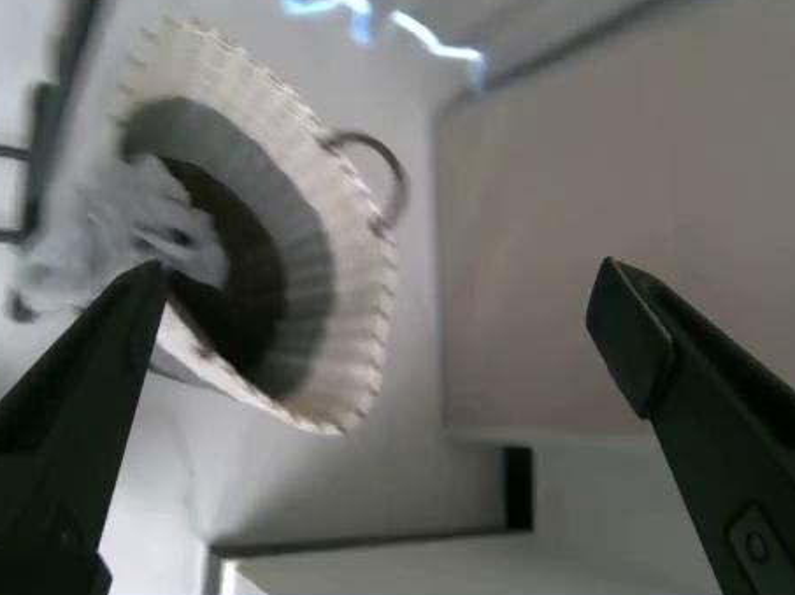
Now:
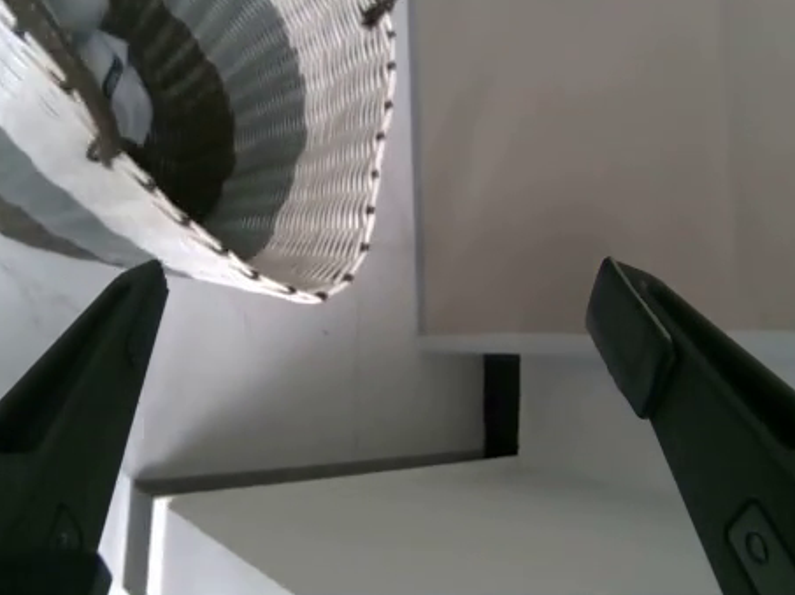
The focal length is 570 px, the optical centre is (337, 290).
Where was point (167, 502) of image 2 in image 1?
[235, 565]
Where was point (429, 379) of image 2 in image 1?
[454, 463]
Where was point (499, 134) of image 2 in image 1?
[506, 258]
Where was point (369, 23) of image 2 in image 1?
[376, 232]
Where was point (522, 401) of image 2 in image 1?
[538, 483]
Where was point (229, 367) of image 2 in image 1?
[283, 455]
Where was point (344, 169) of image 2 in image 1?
[360, 331]
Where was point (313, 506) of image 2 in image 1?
[346, 572]
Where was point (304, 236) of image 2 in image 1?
[330, 373]
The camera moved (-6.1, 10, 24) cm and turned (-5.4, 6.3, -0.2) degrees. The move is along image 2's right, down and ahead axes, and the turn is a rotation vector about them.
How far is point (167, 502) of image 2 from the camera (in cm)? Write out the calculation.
In image 1: (235, 565)
Lens distortion: small
Without the rotation = (235, 565) rotated by (5.4, -6.3, 0.2) degrees = (173, 507)
Shift in x = 173 - 167 = 6 px, too small to triangulate
Depth by eye ~ 71.3 cm
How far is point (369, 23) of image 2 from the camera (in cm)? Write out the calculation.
In image 1: (376, 232)
Lens distortion: small
Without the rotation = (376, 232) rotated by (5.4, -6.3, 0.2) degrees = (314, 177)
Shift in y = 177 - 23 = 154 px
Pixels from centre = 177 - 290 = -113 px
Depth = (focal length * move down - pixels from centre * move ahead) / shift = (570 * 10 - (-113) * 24) / 154 = (5700 - (-2712)) / 154 = 8412 / 154 = 54.6 cm
